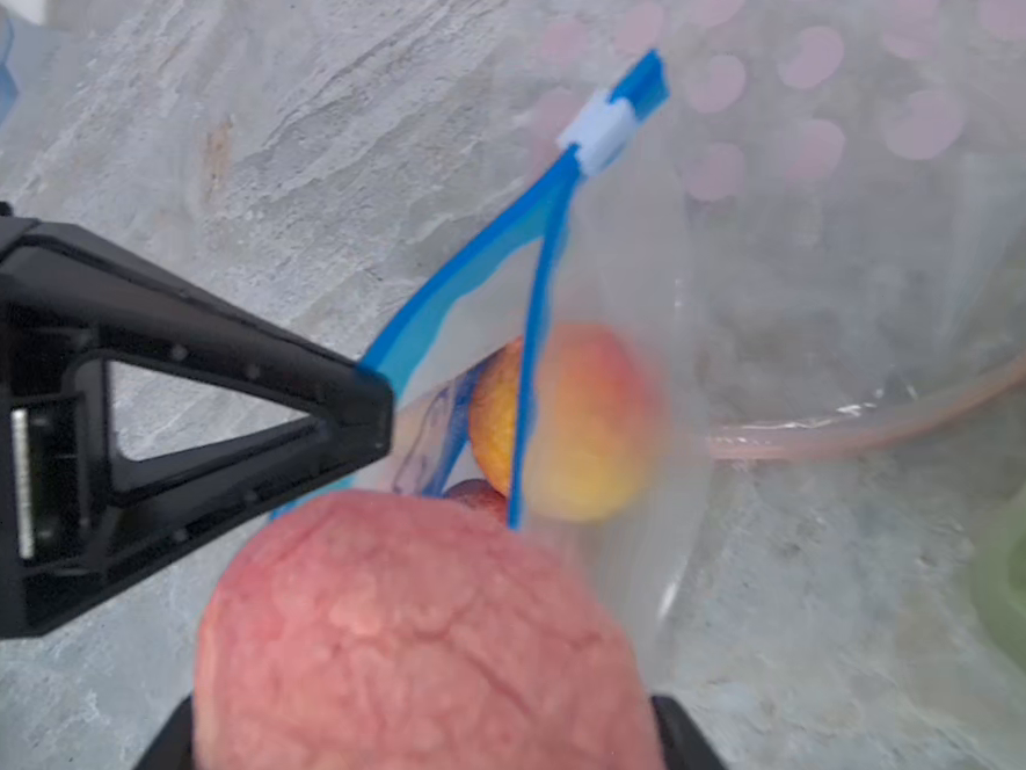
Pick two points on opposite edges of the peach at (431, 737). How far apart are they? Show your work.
Actual size ≈ 4.7 cm
Opposite edges: (195, 737), (659, 737)
Size in pixels = 659 - 195 = 464 px
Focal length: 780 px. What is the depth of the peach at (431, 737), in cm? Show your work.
Distance from the camera = focal length · actual size / size in pixels = 780 · 4.7 / 464 = 7.9 cm
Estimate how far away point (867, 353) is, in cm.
29.7
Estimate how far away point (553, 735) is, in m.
0.073
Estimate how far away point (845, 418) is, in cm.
29.2
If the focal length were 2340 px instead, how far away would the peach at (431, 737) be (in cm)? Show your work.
Distance from the camera = focal length · actual size / size in pixels = 2340 · 4.7 / 464 = 23.7 cm
